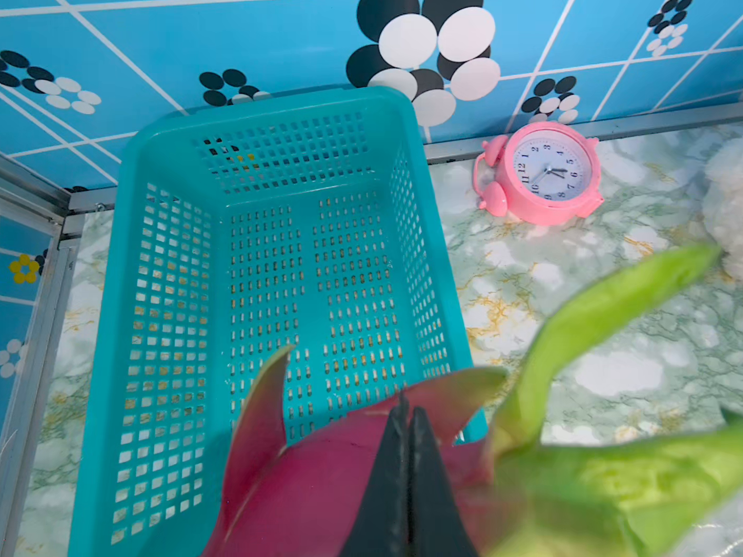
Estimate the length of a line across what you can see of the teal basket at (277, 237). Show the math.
Physical span ≈ 26.6 cm
Edge pixels: (96, 352), (455, 292)
Apparent span = √((455 − 96)² + (352 − 292)²) = 364 px
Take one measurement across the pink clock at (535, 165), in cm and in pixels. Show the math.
Physical span ≈ 10.5 cm
Edge pixels: (531, 123), (541, 224)
Apparent span = √((541 − 531)² + (224 − 123)²) = 101 px
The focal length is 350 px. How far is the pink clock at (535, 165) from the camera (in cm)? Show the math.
Distance = focal length × physical span ÷ apparent span = 350 × 10.5 ÷ 101 = 36.4 cm
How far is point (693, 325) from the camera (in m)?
0.358
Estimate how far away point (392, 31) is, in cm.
31.5
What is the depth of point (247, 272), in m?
0.381
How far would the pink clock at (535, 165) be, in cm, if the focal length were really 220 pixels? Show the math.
Distance = focal length × physical span ÷ apparent span = 220 × 10.5 ÷ 101 = 22.9 cm
